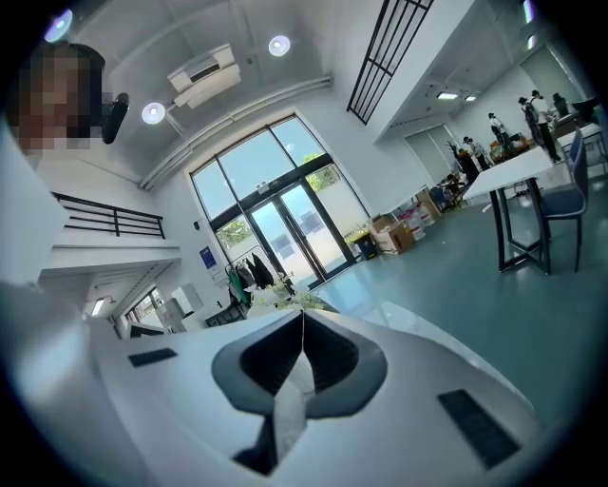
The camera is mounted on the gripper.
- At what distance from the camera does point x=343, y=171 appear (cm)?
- About 337.9 cm.
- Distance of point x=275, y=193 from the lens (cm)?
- 341.7 cm or so.
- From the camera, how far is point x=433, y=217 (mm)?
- Roughly 2593 mm from the viewpoint.
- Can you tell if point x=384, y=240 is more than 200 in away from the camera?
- No
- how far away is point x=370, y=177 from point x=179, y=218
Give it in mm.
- Roughly 5054 mm in a straight line.
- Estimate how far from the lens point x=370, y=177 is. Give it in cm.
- It's 324.9 cm away.
